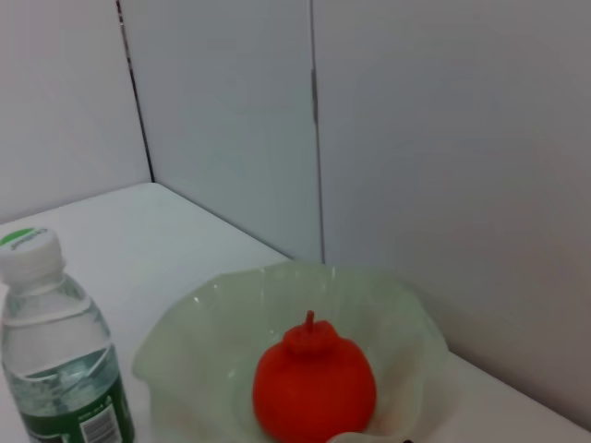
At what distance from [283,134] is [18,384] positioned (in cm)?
33.7

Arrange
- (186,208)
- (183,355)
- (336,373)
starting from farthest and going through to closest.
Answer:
(186,208) → (183,355) → (336,373)

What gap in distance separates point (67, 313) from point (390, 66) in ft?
0.92

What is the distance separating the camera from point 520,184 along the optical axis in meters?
0.37

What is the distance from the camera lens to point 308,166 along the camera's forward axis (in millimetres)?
546

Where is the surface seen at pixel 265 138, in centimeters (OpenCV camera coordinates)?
(-3.8, -8.9, 59.1)

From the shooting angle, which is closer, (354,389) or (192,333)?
(354,389)

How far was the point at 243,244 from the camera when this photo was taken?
0.67 meters

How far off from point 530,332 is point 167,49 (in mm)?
532

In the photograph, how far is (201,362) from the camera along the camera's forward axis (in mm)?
440

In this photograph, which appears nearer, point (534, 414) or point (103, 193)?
point (534, 414)

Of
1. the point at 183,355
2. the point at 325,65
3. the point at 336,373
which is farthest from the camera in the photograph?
the point at 325,65

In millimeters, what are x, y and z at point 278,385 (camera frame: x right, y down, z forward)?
(-16, 109, 376)

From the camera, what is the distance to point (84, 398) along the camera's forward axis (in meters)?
0.32

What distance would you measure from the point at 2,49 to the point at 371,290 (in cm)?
55.9

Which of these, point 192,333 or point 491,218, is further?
point 192,333

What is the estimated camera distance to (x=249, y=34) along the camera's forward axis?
0.55 metres

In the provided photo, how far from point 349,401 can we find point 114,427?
14.8 centimetres

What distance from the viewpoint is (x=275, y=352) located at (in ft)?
1.28

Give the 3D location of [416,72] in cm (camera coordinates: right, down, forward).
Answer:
(8.3, -10.9, 40.6)

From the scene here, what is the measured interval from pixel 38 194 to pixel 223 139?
307mm

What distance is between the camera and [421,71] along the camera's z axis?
1.320ft

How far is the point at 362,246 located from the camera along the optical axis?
0.52 meters
